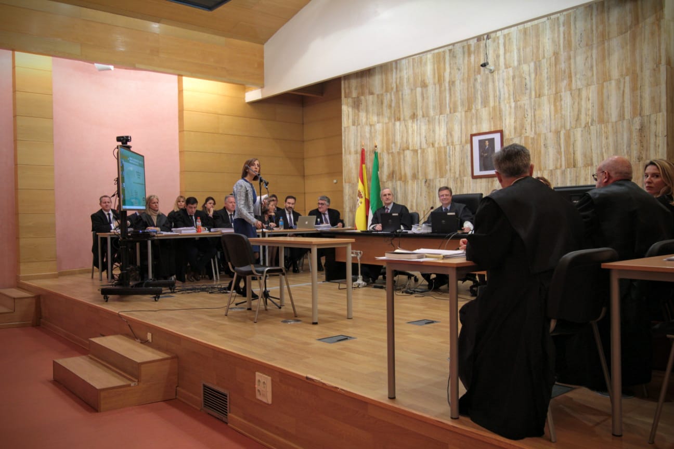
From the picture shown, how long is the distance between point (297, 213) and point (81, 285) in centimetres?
362

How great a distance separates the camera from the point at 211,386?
11.2ft

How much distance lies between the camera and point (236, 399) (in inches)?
126

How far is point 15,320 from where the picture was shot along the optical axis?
6516 mm

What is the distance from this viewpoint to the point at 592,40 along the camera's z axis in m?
6.41

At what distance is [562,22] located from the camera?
666 centimetres

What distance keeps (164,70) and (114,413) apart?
6.51 meters

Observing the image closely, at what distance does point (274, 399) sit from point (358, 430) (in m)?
0.65

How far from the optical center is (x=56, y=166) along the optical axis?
28.6ft

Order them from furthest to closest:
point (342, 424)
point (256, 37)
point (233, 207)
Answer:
point (256, 37) > point (233, 207) > point (342, 424)

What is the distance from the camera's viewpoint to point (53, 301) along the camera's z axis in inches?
248

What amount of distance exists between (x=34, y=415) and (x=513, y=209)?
322 cm

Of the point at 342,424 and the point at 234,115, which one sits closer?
the point at 342,424

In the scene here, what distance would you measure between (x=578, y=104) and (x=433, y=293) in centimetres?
297

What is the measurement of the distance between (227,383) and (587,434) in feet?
6.67

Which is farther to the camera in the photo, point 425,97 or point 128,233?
point 425,97

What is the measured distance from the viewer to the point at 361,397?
243 centimetres

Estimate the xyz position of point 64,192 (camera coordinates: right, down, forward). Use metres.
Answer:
(-4.35, -0.52, 8.82)

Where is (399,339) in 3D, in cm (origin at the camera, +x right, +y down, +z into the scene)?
(40, 75, 360)

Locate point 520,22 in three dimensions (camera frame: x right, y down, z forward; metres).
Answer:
(2.08, -2.29, 6.26)

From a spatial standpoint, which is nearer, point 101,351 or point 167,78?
point 101,351

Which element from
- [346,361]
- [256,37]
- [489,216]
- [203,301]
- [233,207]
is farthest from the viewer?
[256,37]

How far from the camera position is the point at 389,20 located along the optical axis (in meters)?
7.72
